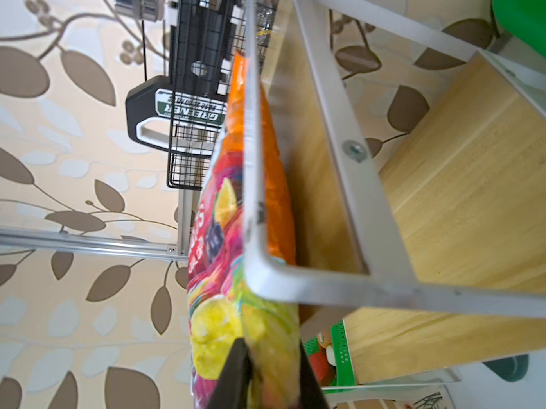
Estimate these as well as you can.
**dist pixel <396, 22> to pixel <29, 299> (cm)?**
Roughly 87.8 cm in a straight line.

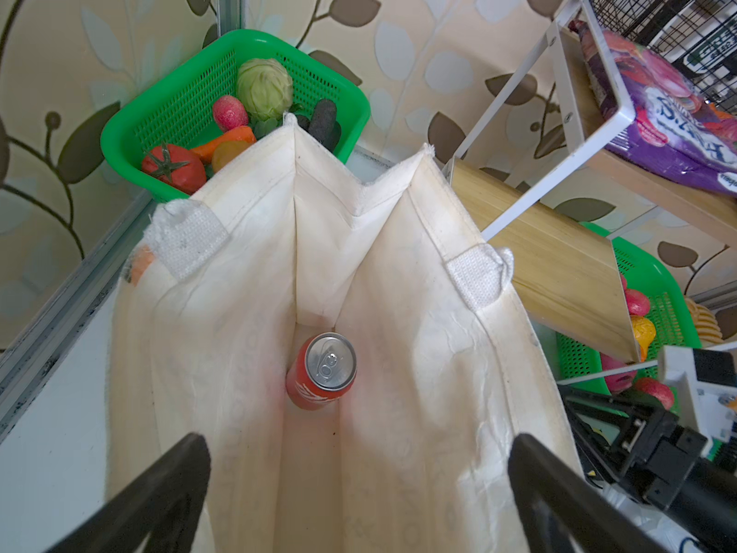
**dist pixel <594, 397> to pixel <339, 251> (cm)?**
Roughly 26.6 cm in a straight line.

